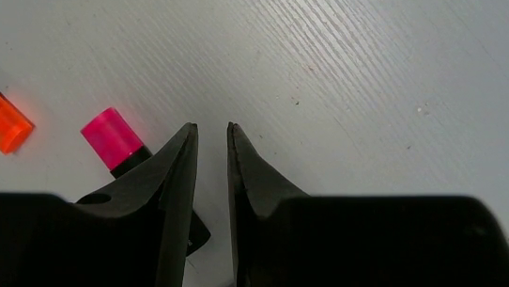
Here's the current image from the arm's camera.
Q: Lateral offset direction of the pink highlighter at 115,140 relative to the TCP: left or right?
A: left
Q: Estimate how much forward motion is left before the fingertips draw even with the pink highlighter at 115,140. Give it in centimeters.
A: 4
